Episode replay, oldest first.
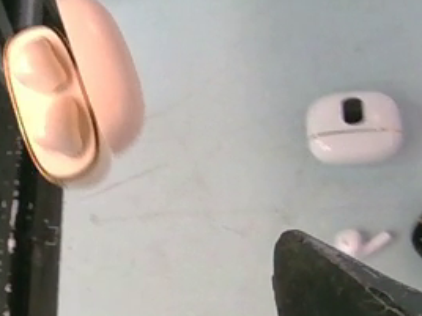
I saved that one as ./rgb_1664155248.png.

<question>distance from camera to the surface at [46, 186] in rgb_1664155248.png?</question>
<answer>The camera's distance to the surface at [46, 186] in rgb_1664155248.png comes out to 18.8 in.</answer>
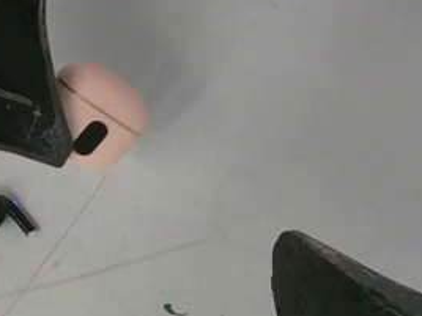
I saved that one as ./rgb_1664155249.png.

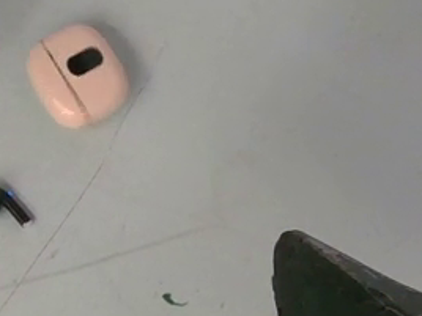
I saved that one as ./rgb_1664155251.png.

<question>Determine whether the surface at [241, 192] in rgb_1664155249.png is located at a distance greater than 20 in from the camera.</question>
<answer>Nope.</answer>
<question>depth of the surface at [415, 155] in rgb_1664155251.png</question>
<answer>The camera sees the surface at [415, 155] in rgb_1664155251.png at a depth of 14.5 in.</answer>
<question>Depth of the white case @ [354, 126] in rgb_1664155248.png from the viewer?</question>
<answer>The white case @ [354, 126] in rgb_1664155248.png appears at a camera distance of 16.9 in.</answer>
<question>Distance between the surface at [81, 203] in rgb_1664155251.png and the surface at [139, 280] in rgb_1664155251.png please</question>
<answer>distance from the surface at [81, 203] in rgb_1664155251.png to the surface at [139, 280] in rgb_1664155251.png is roughly 2.0 in</answer>
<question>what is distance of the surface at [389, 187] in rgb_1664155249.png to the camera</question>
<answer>The estimated depth of the surface at [389, 187] in rgb_1664155249.png from the camera is 14.9 in.</answer>
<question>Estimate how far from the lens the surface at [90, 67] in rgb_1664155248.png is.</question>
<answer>The distance from the camera to the surface at [90, 67] in rgb_1664155248.png is 7.4 in.</answer>
